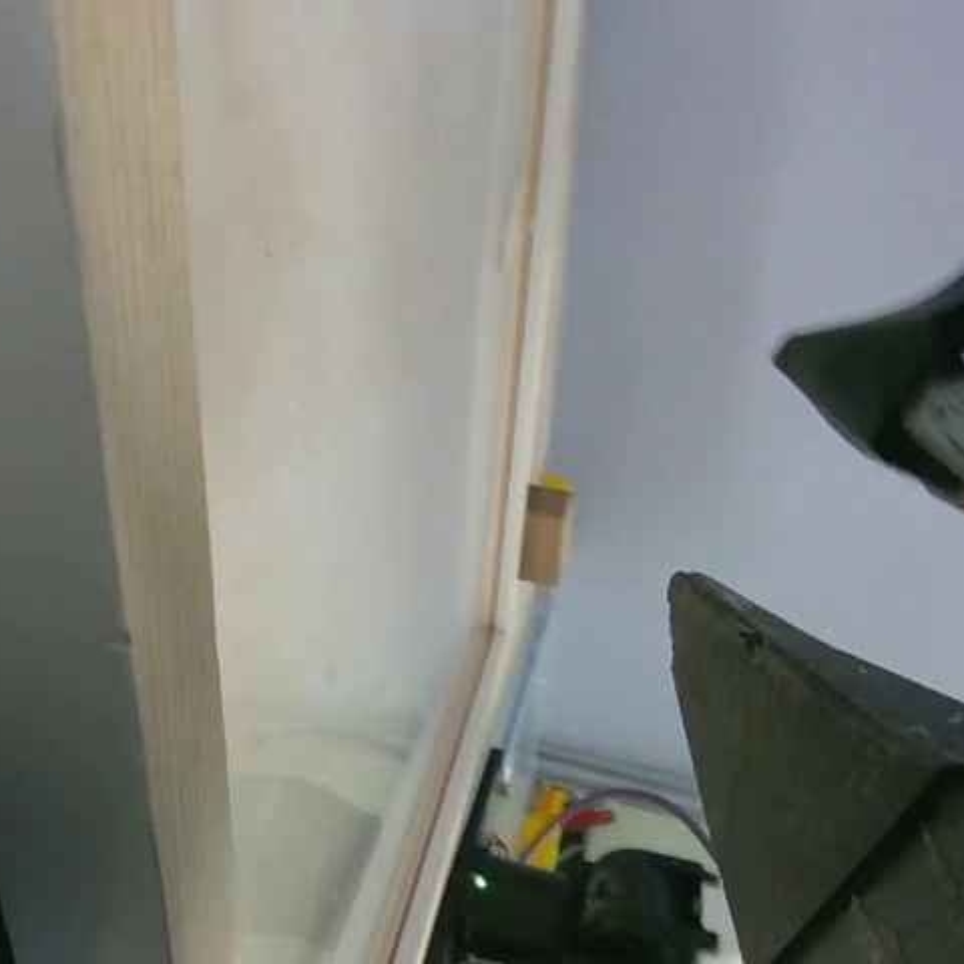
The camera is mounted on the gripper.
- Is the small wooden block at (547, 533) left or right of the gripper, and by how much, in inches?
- right by 3 in
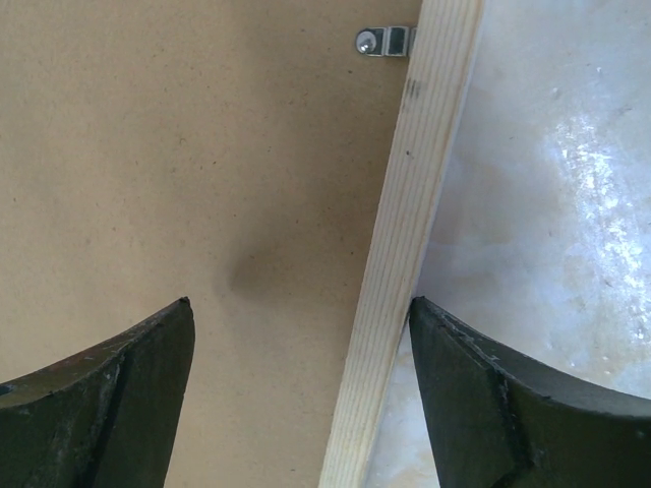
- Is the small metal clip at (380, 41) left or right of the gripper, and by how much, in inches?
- right by 1 in
